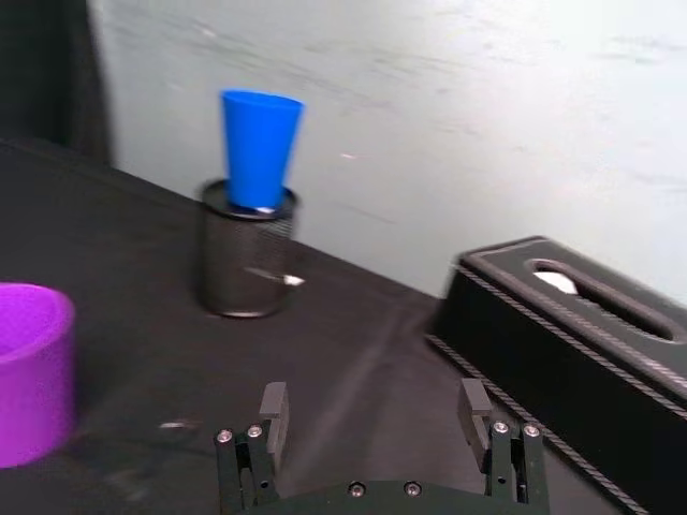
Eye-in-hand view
1. Guess how far pixel 34,482 is from the lens. Answer in millimetres.
218 mm
2. From pixel 345,359, how far is the purple cup at 31,371 in millimetres?
213 mm
3. Length of the straight line joining pixel 346,296 and pixel 474,138 in millimetres?
347 mm
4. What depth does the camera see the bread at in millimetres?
I can't spot any bread.
